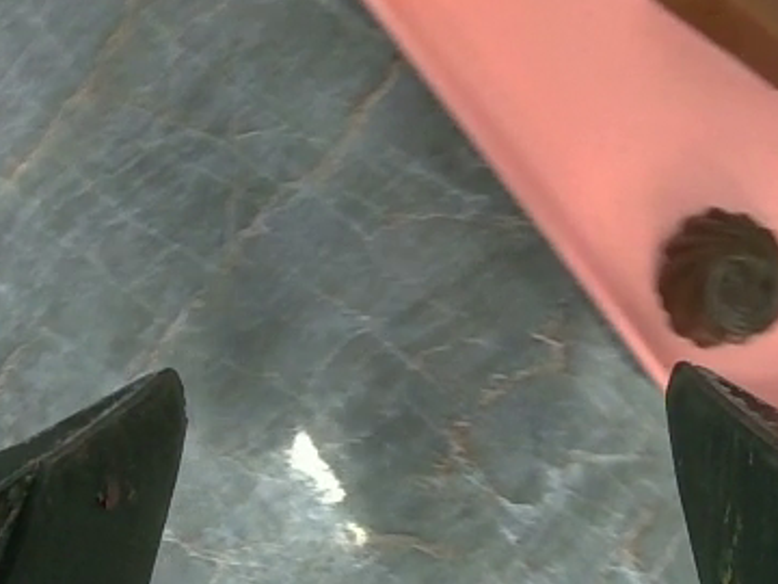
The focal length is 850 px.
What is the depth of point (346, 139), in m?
0.184
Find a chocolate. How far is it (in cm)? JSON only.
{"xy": [720, 280], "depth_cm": 17.1}
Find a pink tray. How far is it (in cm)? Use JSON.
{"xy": [621, 128], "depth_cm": 18.1}
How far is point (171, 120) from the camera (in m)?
0.184
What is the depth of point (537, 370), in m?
0.191
